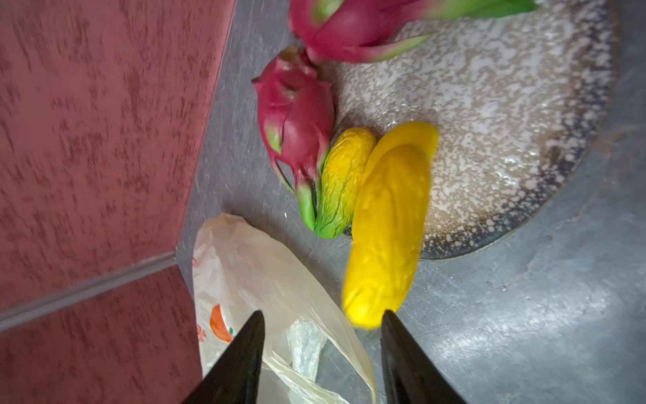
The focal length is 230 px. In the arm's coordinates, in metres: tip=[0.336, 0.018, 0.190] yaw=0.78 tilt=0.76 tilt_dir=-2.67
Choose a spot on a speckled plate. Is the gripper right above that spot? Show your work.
Speckled plate: pixel (510, 80)
Spot straight below the gripper: (440, 220)
Offset right in the image ≈ 0.033 m
Offset up in the image ≈ 0.110 m
Image right, in the arm's axes = (cos(yaw), sin(yaw)) = (cos(0.78), sin(0.78)) = (0.711, 0.703)
Image up, in the arm's axes = (-sin(yaw), cos(yaw)) = (-0.703, 0.711)
Move = offset right × image right + offset up × image up = 0.033 × (0.711, 0.703) + 0.110 × (-0.703, 0.711) = (-0.054, 0.101) m
New position = tip + move = (0.336, 0.018) + (-0.054, 0.101) = (0.282, 0.119) m
Length of the move = √((-0.054)² + 0.101²) = 0.115 m
Lined up (within 0.02 m)? 0.115 ≥ 0.02, so no
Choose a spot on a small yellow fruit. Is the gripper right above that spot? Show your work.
Small yellow fruit: pixel (346, 160)
Spot straight below the gripper: (440, 220)
Offset right in the image ≈ -0.079 m
Offset up in the image ≈ 0.050 m
Image right, in the arm's axes = (cos(yaw), sin(yaw)) = (cos(0.78), sin(0.78)) = (0.711, 0.703)
Image up, in the arm's axes = (-sin(yaw), cos(yaw)) = (-0.703, 0.711)
Move = offset right × image right + offset up × image up = -0.079 × (0.711, 0.703) + 0.050 × (-0.703, 0.711) = (-0.091, -0.020) m
New position = tip + move = (0.336, 0.018) + (-0.091, -0.020) = (0.245, -0.002) m
Length of the move = √((-0.091)² + (-0.020)²) = 0.093 m
Lined up (within 0.02 m)? 0.093 ≥ 0.02, so no
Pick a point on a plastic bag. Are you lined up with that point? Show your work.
Plastic bag: pixel (250, 275)
Spot straight below the gripper: (440, 220)
Offset right in the image ≈ -0.215 m
Offset up in the image ≈ -0.109 m
Image right, in the arm's axes = (cos(yaw), sin(yaw)) = (cos(0.78), sin(0.78)) = (0.711, 0.703)
Image up, in the arm's axes = (-sin(yaw), cos(yaw)) = (-0.703, 0.711)
Move = offset right × image right + offset up × image up = -0.215 × (0.711, 0.703) + (-0.109) × (-0.703, 0.711) = (-0.076, -0.229) m
New position = tip + move = (0.336, 0.018) + (-0.076, -0.229) = (0.260, -0.211) m
Length of the move = √((-0.076)² + (-0.229)²) = 0.241 m
Lined up (within 0.02 m)? 0.241 ≥ 0.02, so no
